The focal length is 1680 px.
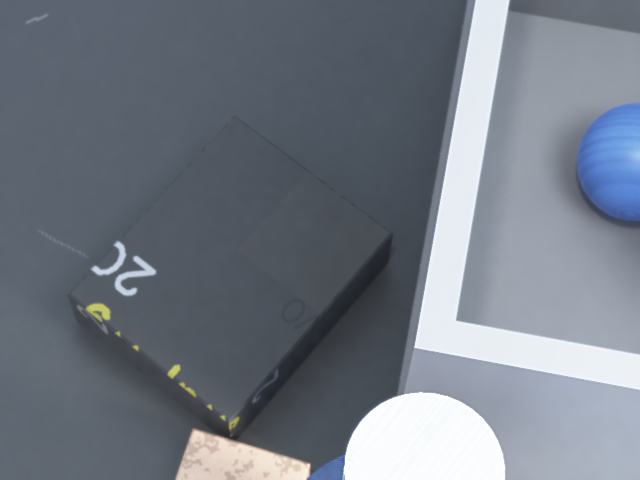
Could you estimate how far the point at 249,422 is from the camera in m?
0.55

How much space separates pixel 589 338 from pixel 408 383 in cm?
16.8

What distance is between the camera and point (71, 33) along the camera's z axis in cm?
60.9

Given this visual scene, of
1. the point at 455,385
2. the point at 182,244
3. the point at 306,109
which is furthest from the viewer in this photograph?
the point at 306,109

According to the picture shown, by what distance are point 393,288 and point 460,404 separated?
0.840ft

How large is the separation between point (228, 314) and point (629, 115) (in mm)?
148

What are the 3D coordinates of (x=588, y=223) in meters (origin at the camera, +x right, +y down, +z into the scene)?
(0.093, -0.006, 0.582)

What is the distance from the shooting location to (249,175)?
22.01 inches

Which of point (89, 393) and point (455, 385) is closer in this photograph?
point (455, 385)

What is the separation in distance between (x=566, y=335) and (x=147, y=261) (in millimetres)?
143

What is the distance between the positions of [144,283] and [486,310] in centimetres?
11.6

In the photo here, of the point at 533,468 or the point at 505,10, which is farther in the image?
the point at 533,468

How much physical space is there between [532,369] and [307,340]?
16.9cm

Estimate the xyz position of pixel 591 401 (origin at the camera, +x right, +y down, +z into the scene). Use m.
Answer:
(0.064, 0.038, 0.399)

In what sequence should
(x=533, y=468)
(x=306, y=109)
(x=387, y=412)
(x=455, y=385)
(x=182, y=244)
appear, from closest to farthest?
(x=387, y=412) < (x=455, y=385) < (x=533, y=468) < (x=182, y=244) < (x=306, y=109)

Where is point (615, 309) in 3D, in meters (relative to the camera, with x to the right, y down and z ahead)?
(0.100, 0.024, 0.570)

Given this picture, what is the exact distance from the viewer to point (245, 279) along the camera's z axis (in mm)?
545

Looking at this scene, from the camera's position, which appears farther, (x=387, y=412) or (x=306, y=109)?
(x=306, y=109)

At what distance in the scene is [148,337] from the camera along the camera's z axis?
0.54m

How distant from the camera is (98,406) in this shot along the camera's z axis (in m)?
0.56

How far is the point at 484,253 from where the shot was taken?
1.892 ft

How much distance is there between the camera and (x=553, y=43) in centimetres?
60.8

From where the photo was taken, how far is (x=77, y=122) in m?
0.59
